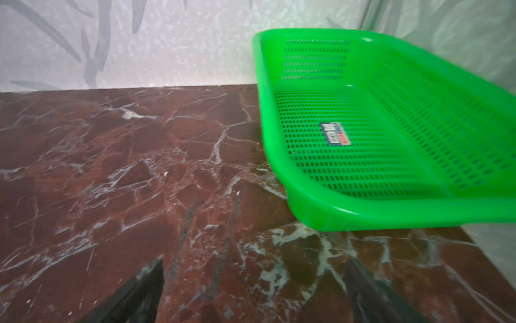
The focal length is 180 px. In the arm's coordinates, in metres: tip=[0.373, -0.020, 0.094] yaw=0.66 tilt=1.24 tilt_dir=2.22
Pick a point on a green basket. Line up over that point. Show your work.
Green basket: at (335, 209)
Where the gripper would land: (247, 300)
Offset right in the image ≈ 0.050 m
Offset up in the image ≈ 0.025 m
Image right, in the arm's axes = (cos(yaw), sin(yaw)) = (cos(0.66), sin(0.66)) = (0.790, 0.613)
Image up, in the arm's axes = (-sin(yaw), cos(yaw)) = (-0.613, 0.790)
Move = offset right · image right + offset up · image up = 0.050 · (0.790, 0.613) + 0.025 · (-0.613, 0.790) = (0.024, 0.050) m
New position = tip + move = (0.373, -0.020) + (0.024, 0.050) = (0.397, 0.030) m
Distance to move = √(0.024² + 0.050²) = 0.055 m
Already lined up (within 0.02 m)? 0.055 ≥ 0.02, so no
